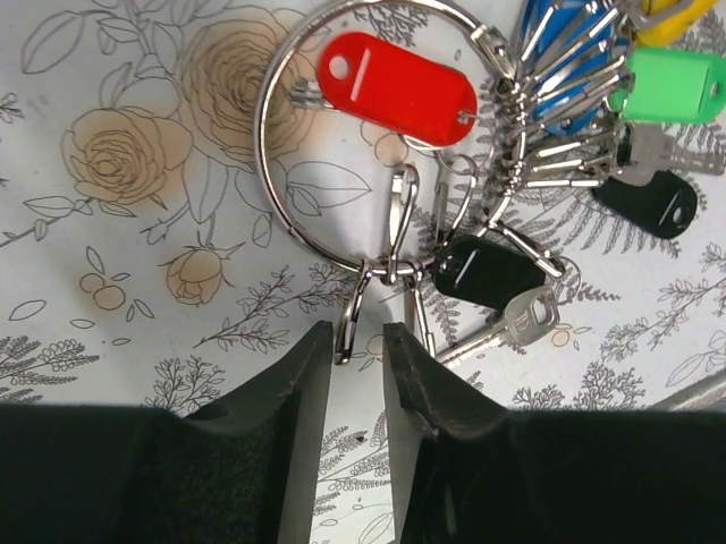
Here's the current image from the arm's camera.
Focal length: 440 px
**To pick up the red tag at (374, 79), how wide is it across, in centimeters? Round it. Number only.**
2

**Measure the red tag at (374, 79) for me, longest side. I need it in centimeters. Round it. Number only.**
5

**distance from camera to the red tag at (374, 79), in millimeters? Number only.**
125

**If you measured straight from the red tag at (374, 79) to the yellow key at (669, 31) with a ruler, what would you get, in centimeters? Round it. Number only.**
10

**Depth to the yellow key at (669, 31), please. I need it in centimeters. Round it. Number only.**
14

